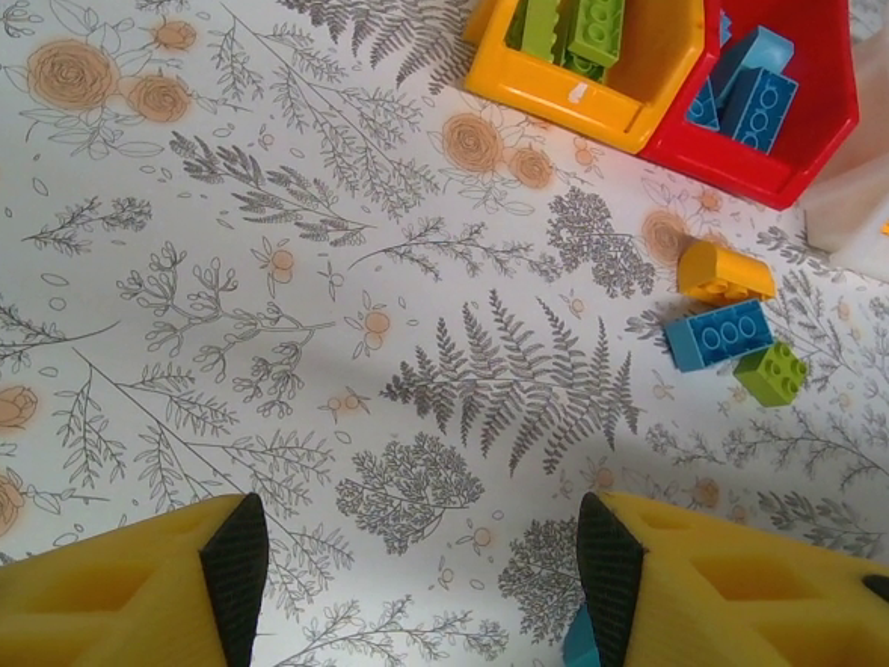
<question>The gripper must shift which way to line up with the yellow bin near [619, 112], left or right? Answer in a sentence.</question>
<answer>Measured against the claw, the yellow bin lies right.</answer>
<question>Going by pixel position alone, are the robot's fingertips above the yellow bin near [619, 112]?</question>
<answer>No.</answer>
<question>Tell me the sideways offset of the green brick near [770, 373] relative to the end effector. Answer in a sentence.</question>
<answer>Taken left-right from the claw, the green brick near [770, 373] is located 22.0cm right.</answer>
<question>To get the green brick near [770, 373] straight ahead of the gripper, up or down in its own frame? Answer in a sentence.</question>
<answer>In the gripper's own frame, pointing straight at the green brick near [770, 373] requires the gripper to move down.</answer>
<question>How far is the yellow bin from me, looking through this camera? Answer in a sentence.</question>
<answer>The range from the camera to the yellow bin is 34.8cm.</answer>
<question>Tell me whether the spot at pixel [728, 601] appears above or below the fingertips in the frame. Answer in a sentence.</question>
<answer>The spot at pixel [728, 601] appears below the fingertips in the frame.</answer>
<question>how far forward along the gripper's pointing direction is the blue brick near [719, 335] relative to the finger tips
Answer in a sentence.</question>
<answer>For the fingertips to be even with the blue brick near [719, 335], the arm must advance 24.3cm.</answer>
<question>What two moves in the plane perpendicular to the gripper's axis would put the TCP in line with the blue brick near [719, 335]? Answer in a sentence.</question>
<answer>The alignment correction needed for the blue brick near [719, 335] in the gripper frame is 18.5cm right and 10.0cm down.</answer>
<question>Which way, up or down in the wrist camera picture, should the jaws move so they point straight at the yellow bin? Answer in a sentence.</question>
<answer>Aiming the end effector at the yellow bin requires, in the camera image, a move up.</answer>
